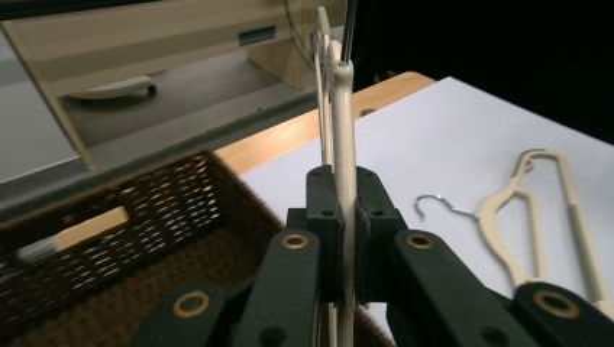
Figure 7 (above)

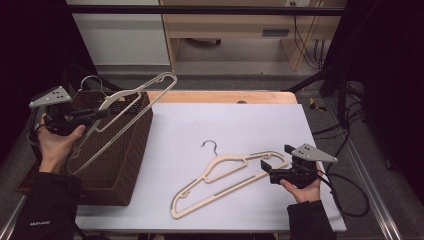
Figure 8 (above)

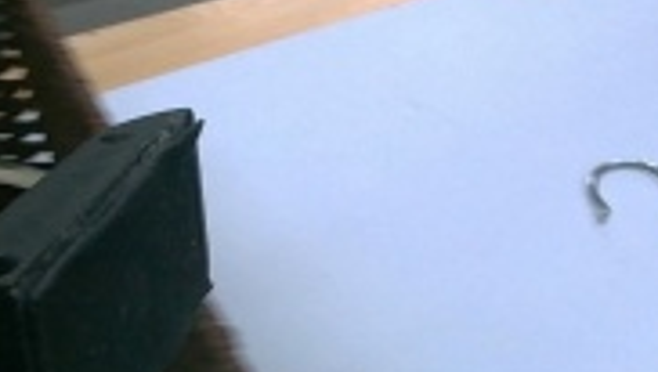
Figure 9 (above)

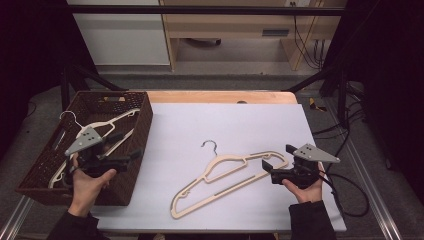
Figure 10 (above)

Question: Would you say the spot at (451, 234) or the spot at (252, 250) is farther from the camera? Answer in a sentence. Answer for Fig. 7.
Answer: That's the spot at (451, 234).

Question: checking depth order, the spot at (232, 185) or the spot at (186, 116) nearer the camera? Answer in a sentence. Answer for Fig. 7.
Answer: The nearer one is the spot at (232, 185).

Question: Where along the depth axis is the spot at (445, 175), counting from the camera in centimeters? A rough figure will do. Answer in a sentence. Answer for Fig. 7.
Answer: It's roughly 48 cm from the lens.

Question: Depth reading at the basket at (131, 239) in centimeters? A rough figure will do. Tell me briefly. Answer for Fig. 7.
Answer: Somewhere near 31 cm.

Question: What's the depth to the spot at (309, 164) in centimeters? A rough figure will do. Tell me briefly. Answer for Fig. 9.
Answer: Approximately 41 cm.

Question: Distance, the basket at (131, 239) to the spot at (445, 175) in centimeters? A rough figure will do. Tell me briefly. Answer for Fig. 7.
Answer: 43 cm or so.

